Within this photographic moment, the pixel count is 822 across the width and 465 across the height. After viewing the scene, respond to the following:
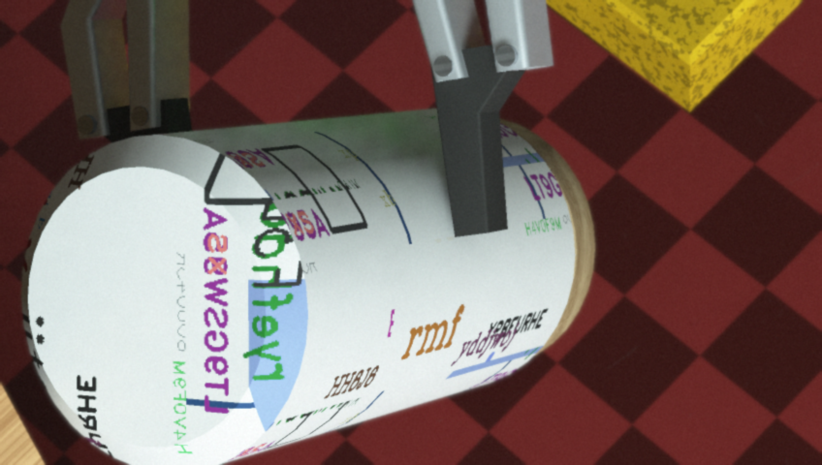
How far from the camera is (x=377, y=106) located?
1.666 metres

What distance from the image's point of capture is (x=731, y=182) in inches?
63.81

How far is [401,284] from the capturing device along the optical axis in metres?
0.565

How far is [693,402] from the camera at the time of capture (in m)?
1.558

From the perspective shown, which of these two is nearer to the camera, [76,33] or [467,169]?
[467,169]

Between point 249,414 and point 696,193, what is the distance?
1.105 meters

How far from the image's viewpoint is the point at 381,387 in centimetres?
57.4

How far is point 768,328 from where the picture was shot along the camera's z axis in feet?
5.168

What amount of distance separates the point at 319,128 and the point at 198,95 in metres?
1.103

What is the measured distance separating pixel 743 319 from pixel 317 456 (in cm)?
25.9

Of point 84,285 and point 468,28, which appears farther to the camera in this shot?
point 468,28

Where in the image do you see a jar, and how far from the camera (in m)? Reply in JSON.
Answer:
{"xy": [289, 282], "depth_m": 0.529}

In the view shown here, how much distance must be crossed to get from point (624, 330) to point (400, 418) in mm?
140

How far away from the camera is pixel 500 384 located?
1574 millimetres

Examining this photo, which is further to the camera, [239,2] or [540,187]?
[239,2]

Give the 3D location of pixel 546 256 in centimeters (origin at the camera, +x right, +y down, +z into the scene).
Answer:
(3.1, 0.5, 62.8)

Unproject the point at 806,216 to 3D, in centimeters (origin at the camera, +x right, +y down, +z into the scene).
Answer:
(23.3, -0.9, 160.6)

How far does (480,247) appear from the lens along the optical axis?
598mm
